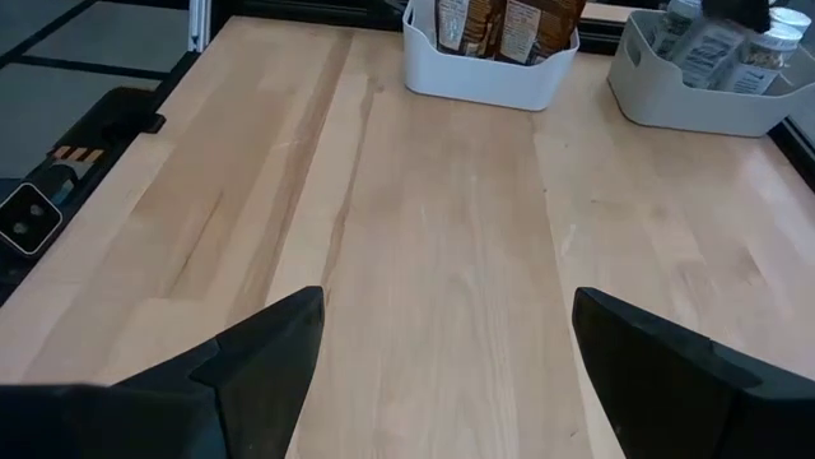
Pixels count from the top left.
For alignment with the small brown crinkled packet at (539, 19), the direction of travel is right.
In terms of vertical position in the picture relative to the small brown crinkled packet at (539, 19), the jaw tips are further down.
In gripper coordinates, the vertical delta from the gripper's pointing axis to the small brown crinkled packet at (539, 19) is 11 cm up.
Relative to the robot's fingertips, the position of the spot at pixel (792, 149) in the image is higher.
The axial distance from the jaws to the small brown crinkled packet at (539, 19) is 39 cm.
